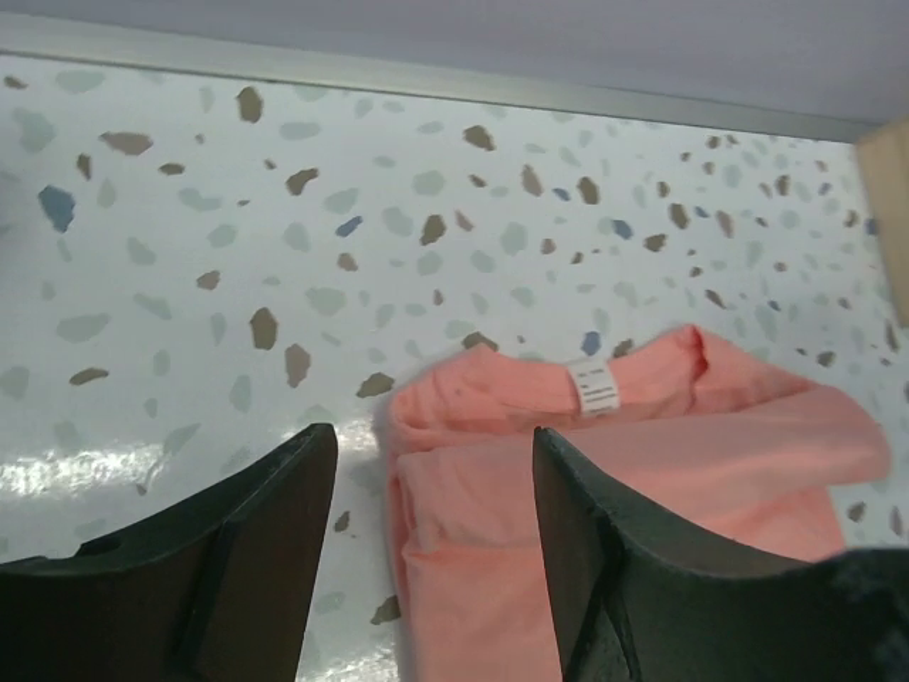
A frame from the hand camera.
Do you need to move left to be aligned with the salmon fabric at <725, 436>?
no
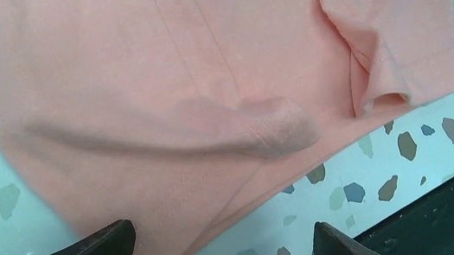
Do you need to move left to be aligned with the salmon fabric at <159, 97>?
yes
